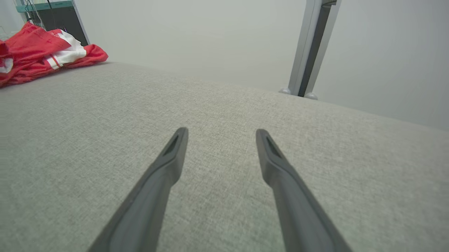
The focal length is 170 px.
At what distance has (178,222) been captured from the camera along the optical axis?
0.100 m

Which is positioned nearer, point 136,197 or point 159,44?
point 136,197

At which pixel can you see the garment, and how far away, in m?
(42, 56), 0.313 m

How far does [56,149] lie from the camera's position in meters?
0.149

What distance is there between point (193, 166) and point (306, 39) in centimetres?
47.5

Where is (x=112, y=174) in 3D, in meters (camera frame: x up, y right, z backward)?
(-0.039, -0.083, -0.127)

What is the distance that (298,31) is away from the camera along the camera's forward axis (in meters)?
0.445

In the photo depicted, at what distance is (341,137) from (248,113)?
0.323 ft

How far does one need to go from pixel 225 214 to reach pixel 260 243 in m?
0.024

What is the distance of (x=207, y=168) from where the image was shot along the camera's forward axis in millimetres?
133

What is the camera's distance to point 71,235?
94mm

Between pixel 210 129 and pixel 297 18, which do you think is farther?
pixel 297 18

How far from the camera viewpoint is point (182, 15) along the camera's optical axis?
1.847ft

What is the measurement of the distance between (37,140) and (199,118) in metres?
0.159

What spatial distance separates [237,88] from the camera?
28.1cm

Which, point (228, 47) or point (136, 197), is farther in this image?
point (228, 47)

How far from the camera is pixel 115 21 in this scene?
0.706m

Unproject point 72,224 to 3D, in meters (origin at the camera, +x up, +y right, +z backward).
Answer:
(-0.061, -0.091, -0.099)

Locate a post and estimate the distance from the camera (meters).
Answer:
[310, 48], 0.468 meters
